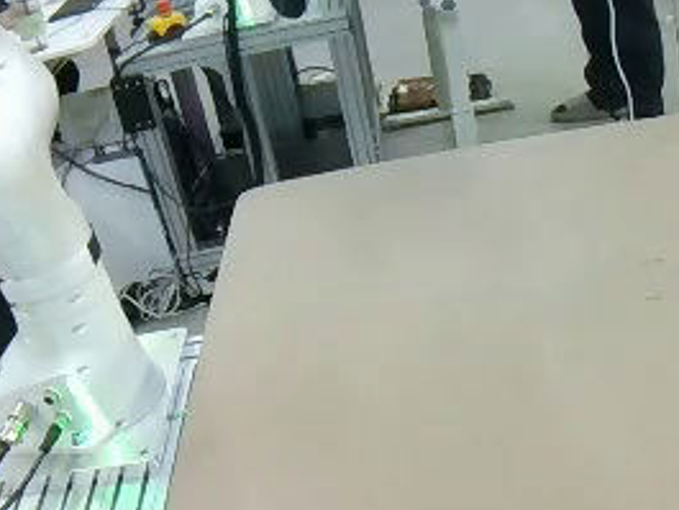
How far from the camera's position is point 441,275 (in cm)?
86.4

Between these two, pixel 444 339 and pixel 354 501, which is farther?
pixel 444 339

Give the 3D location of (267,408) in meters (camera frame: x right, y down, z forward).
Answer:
(-0.061, 0.126, 0.754)

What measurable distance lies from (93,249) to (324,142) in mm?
1936

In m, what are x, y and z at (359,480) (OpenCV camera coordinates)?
(0.013, 0.163, 0.654)

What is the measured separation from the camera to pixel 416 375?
746mm

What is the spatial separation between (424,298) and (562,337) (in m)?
0.145

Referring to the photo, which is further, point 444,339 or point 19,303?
point 19,303

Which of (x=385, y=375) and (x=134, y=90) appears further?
(x=134, y=90)

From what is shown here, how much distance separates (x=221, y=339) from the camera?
85.9 cm

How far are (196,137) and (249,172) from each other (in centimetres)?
20.7

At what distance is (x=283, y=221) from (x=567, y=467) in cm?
51.4

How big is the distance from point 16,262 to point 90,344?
0.413 feet

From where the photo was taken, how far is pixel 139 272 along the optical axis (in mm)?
2504

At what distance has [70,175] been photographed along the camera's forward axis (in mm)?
2529

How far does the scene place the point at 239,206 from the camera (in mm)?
1099

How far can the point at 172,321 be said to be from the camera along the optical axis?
2310 mm

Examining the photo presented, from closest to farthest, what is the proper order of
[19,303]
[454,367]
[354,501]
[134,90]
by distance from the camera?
[354,501]
[454,367]
[19,303]
[134,90]

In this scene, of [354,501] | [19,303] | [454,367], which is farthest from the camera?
[19,303]

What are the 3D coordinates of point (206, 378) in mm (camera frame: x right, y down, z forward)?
(-120, 107, 808)

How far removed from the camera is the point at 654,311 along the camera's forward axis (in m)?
0.741

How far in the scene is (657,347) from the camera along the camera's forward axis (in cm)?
70.2

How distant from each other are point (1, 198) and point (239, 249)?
0.919 ft
